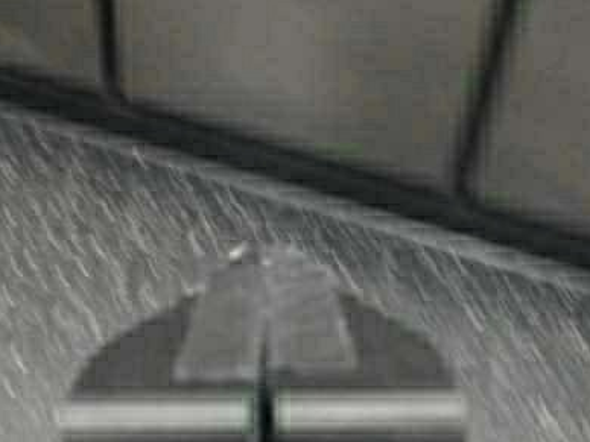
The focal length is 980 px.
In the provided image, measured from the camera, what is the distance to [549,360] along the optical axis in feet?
3.79

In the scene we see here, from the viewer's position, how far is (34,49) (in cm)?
128.0

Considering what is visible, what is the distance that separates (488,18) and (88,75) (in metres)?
0.54

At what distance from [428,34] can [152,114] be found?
1.349 feet

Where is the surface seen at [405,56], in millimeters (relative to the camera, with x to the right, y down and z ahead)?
(122, -183, 1084)

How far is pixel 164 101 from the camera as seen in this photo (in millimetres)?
1268

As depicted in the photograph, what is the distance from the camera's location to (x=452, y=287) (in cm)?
121.4

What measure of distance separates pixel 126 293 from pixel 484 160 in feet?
1.49

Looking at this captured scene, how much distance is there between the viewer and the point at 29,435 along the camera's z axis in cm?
104.8

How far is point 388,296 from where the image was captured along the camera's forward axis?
1199 mm

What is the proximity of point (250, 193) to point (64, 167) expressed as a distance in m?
0.25

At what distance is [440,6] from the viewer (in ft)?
3.35

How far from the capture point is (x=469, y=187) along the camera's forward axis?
3.918 ft

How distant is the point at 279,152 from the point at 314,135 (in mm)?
60

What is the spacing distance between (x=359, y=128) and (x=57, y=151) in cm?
42.0

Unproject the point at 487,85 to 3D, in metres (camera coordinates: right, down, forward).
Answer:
(0.212, -0.150, 1.074)

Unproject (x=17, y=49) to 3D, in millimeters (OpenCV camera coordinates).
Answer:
(-366, -227, 1291)

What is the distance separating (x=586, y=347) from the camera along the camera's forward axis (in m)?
1.17
